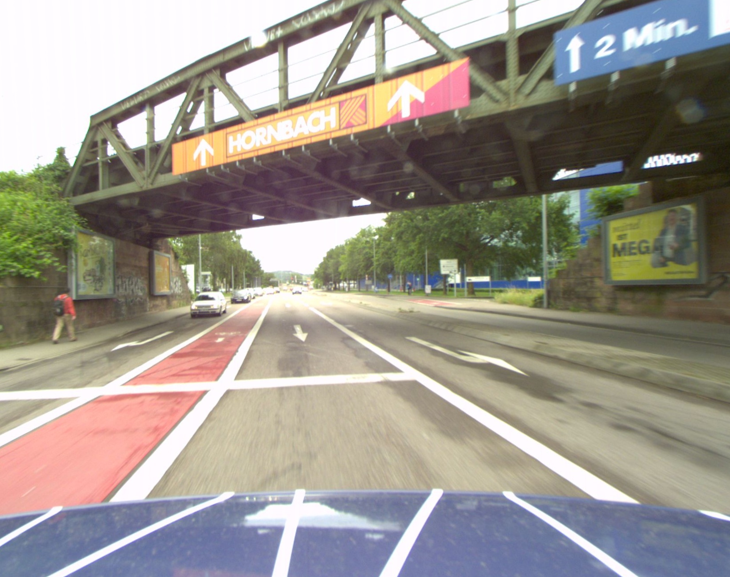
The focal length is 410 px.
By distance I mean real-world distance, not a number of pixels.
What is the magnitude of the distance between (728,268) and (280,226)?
1781 centimetres

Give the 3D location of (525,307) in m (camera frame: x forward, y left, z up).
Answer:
(23.48, -8.28, -1.00)

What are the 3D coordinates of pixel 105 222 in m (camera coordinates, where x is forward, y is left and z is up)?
(19.78, 14.03, 3.54)

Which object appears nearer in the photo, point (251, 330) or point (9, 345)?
point (9, 345)

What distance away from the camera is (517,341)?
10102mm

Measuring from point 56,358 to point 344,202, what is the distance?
14.8 m

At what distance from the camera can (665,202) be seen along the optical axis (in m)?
16.5

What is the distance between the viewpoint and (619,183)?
53.6 ft

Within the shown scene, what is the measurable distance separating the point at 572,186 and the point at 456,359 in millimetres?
11276

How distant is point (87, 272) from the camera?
48.3ft

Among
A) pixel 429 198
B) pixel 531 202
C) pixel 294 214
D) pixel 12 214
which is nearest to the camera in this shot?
pixel 12 214

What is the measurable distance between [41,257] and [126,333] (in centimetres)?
431

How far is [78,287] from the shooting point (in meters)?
13.9

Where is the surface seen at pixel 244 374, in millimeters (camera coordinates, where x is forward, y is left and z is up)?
(7626, 2406, -1669)

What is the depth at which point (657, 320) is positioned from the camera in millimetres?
16182

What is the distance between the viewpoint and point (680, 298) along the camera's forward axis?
1580cm

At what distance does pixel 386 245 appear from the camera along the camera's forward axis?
69.7 m

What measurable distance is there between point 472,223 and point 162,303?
1062 inches

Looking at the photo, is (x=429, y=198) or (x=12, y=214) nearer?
(x=12, y=214)

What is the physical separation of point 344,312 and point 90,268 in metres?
12.5

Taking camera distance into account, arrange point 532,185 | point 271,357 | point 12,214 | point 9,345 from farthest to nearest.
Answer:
point 532,185 → point 12,214 → point 9,345 → point 271,357

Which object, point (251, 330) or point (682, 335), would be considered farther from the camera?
point (251, 330)

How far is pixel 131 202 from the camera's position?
1576 cm
